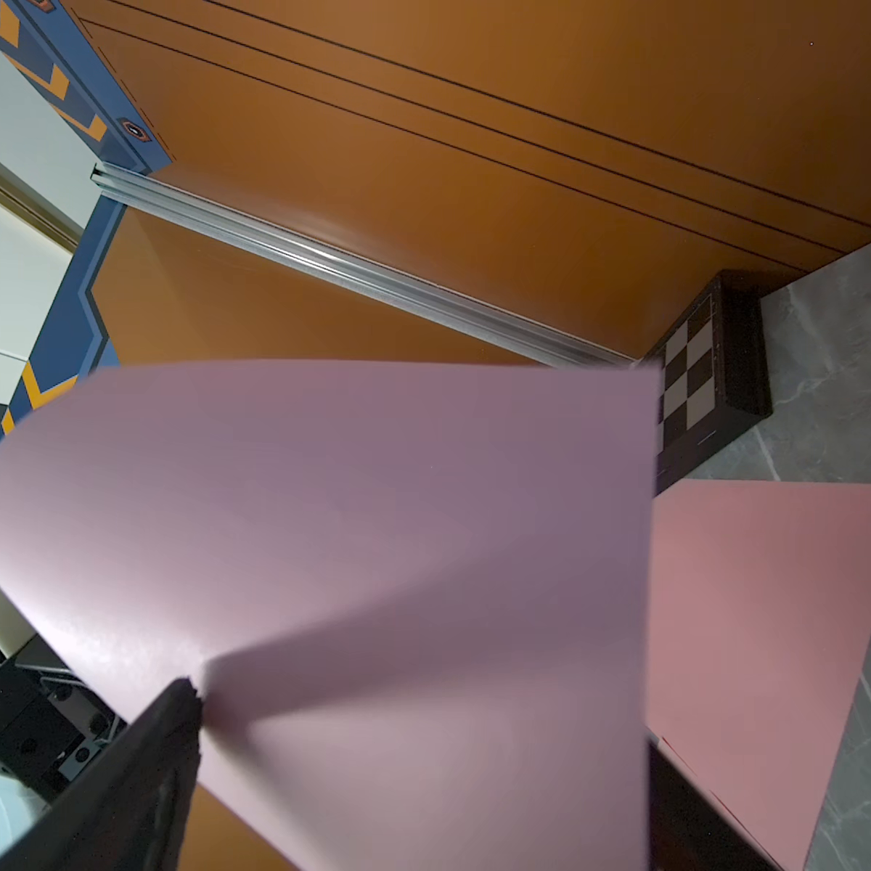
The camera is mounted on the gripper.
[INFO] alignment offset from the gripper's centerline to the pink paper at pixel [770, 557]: 11 inches right and 6 inches down
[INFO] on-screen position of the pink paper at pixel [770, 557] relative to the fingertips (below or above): above
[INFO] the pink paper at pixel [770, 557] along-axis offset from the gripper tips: 8 inches
